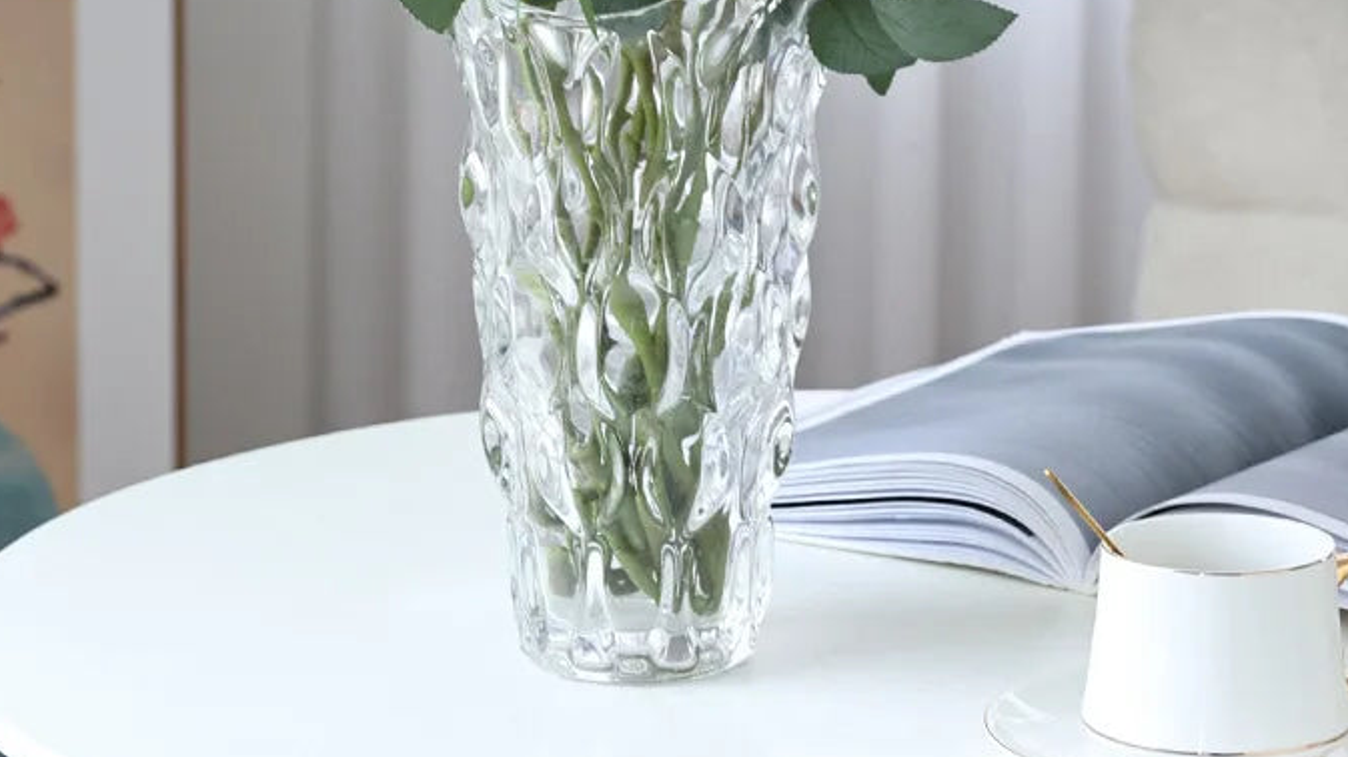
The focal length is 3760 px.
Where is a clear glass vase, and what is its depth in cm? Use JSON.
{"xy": [641, 307], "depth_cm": 136.9}
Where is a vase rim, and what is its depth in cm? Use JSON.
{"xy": [645, 11], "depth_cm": 134.6}
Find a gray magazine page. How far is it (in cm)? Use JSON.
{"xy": [1096, 417], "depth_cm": 158.3}
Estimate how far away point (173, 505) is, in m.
1.624
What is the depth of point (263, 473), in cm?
167.8
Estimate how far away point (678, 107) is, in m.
1.361
